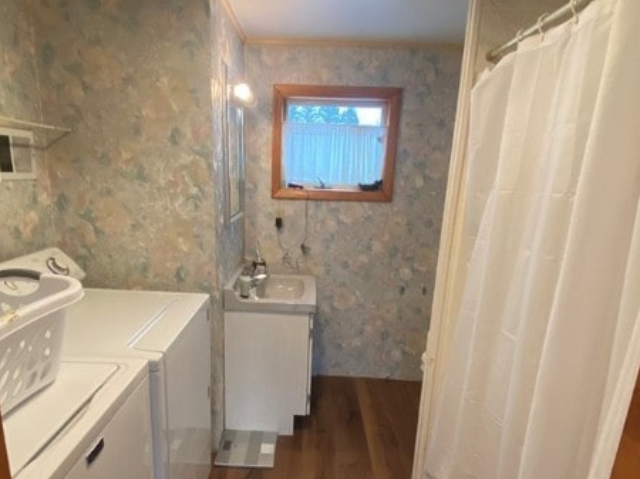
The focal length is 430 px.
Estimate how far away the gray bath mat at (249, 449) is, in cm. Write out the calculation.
Endpoints: (218, 448), (275, 451)
Physical size ≈ 32.8 cm
Size in the image = √((275 - 218)² + (451 - 448)²) = 57 px
Distance = focal length × physical size / size in the image = 430 × 32.8 / 57 = 247.4 cm
